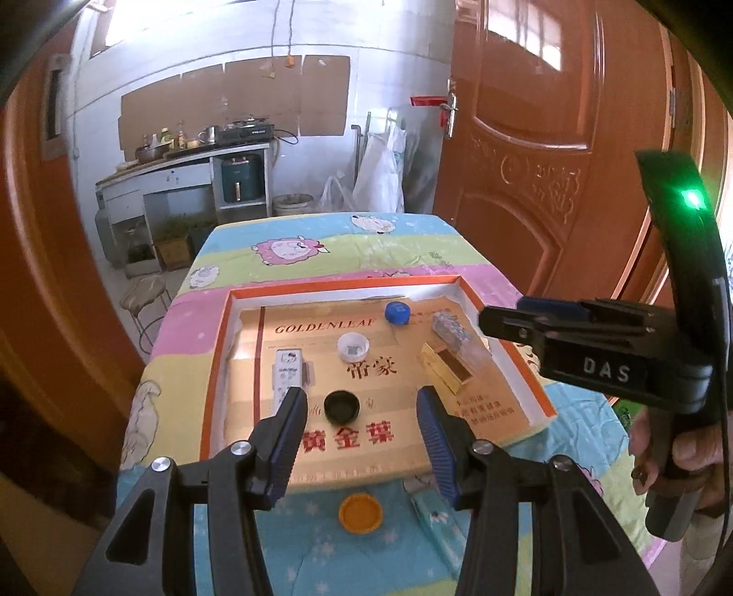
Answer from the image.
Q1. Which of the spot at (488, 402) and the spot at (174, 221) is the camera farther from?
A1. spot at (174, 221)

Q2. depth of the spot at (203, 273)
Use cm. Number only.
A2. 39.1

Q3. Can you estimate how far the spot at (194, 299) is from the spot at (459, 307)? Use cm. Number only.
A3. 36.0

